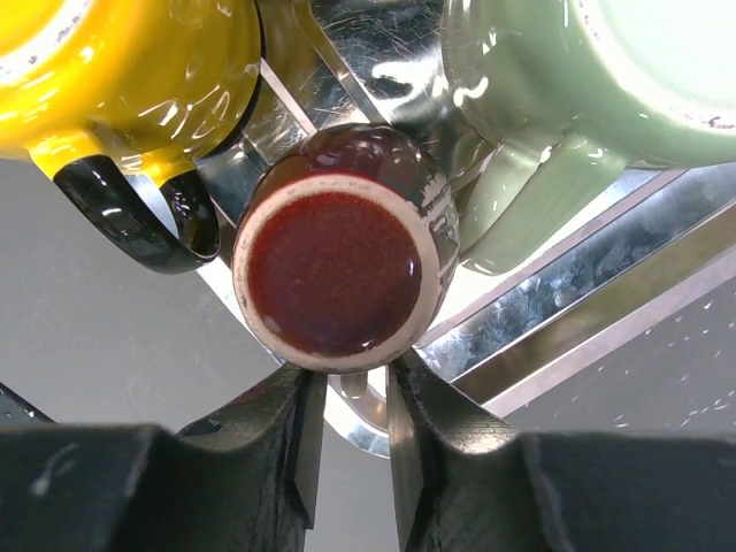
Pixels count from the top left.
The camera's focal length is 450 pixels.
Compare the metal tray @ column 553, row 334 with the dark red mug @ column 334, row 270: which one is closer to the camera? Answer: dark red mug
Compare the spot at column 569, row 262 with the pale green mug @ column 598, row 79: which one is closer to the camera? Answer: pale green mug @ column 598, row 79
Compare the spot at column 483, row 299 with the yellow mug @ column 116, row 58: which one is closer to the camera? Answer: yellow mug @ column 116, row 58
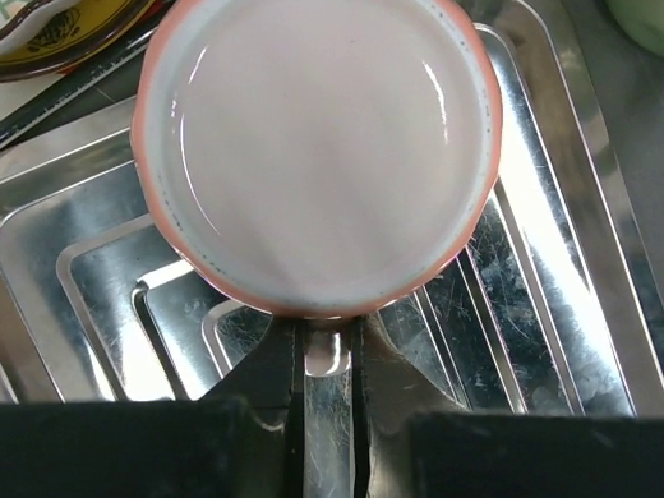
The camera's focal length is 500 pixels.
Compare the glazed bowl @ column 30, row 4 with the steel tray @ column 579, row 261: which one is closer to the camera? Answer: glazed bowl
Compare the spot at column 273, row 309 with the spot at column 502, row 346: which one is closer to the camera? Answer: spot at column 273, row 309
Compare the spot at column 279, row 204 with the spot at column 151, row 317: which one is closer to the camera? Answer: spot at column 279, row 204
